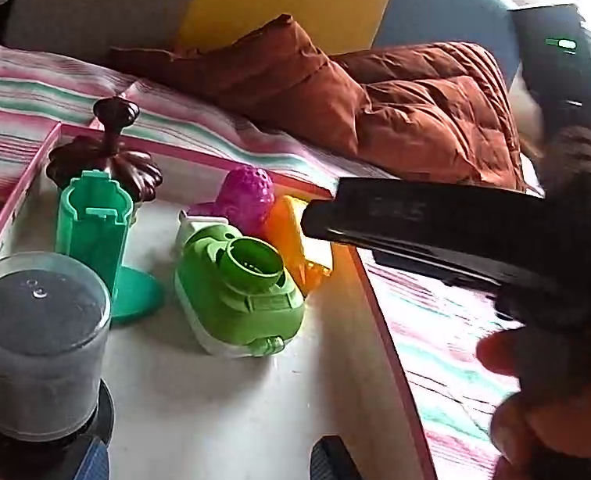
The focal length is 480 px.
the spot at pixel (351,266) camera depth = 28 centimetres.
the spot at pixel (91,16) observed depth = 87 centimetres.
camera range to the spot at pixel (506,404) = 14 centimetres.
